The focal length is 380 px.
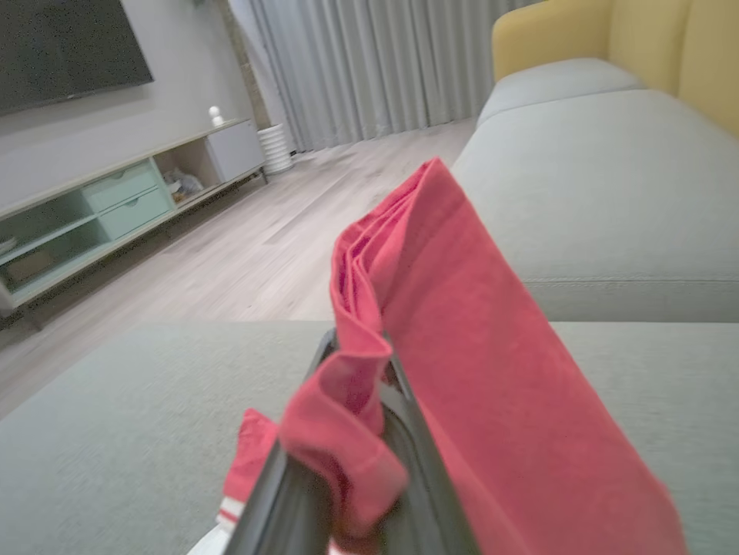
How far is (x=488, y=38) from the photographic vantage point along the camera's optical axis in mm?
3066

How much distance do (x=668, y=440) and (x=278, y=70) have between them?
4.190 metres

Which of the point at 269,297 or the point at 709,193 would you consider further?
the point at 269,297

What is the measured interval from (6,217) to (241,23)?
2.672 meters

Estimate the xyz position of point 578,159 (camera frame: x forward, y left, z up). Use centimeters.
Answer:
(69.5, -36.7, 20.7)

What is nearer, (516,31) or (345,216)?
(345,216)

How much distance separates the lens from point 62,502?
265 mm

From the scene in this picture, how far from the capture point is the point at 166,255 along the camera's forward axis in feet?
6.788

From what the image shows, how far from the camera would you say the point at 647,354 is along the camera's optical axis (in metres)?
0.281

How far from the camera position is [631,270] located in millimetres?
431

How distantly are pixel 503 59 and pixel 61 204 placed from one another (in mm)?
2605

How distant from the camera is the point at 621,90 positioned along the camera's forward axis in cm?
125.6

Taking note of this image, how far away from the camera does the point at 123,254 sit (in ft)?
7.656

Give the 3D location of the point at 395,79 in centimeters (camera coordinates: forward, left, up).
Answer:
(342.5, -21.8, 170.9)

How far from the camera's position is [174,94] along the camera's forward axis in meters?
2.666

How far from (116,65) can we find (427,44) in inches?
89.90
